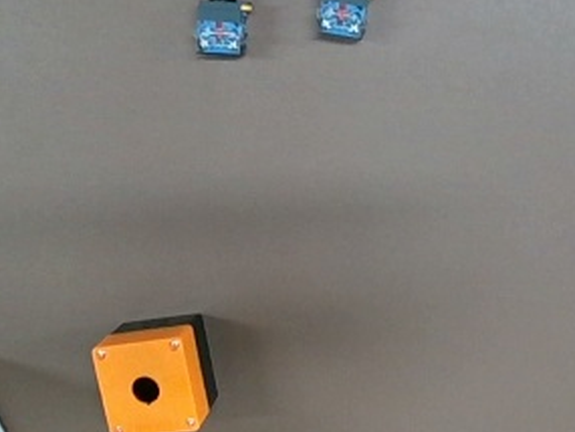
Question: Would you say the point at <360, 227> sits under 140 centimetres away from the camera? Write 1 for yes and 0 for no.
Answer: 1

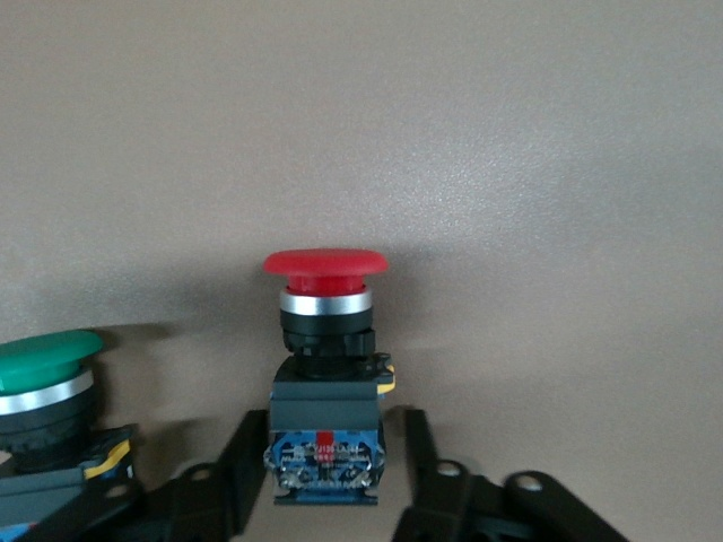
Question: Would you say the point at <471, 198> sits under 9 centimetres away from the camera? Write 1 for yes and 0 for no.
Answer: 0

